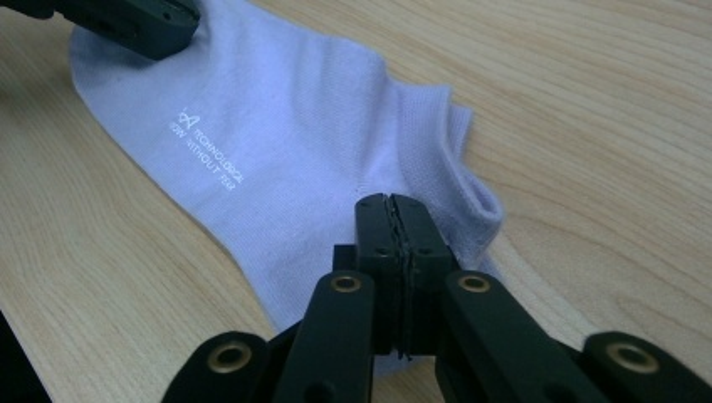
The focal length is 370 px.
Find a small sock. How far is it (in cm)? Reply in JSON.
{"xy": [267, 123], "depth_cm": 12.3}
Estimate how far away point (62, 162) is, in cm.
14.7
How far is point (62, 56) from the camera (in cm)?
17.4
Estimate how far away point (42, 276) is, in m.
0.126
